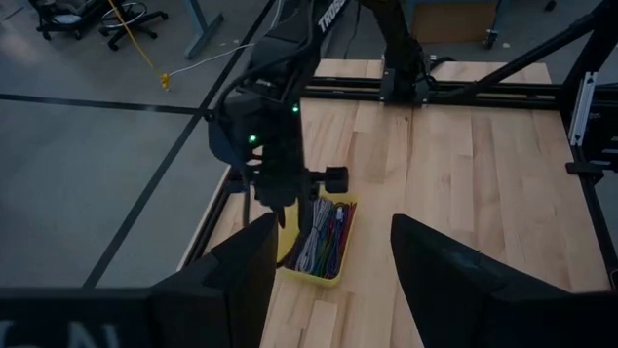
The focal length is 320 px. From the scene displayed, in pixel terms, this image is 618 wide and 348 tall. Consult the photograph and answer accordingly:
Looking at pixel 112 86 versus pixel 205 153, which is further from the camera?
pixel 112 86

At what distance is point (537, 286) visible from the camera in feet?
0.202

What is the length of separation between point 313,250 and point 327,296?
0.087 m

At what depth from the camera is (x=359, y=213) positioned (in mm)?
658

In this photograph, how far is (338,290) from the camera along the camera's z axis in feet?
1.867

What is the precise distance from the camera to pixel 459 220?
2.028ft

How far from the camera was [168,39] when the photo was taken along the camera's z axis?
310.6 cm

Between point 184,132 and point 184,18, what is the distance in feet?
5.798

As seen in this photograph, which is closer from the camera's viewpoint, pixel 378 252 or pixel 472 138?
pixel 378 252

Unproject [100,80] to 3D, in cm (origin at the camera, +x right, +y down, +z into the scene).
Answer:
(-187.4, -84.2, 283.5)

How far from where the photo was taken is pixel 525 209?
2.012 ft

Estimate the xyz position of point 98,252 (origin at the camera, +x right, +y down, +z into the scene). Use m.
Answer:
(-1.159, 0.437, 1.731)

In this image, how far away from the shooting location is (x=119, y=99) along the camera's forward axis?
8.571 feet

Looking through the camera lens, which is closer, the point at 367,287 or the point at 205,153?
the point at 367,287

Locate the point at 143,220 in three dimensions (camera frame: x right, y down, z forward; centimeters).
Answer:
(-95.7, 27.2, 182.3)

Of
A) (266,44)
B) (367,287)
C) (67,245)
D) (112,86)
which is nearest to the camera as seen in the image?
(266,44)

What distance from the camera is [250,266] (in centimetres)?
7.0

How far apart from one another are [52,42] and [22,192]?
219.8 cm

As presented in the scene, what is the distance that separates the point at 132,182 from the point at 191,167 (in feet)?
1.295

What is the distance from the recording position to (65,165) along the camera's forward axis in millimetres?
2215

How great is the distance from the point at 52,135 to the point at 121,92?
0.615 m

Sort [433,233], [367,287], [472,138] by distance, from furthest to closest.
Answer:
1. [472,138]
2. [367,287]
3. [433,233]

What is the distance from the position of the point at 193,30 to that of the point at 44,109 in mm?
1485
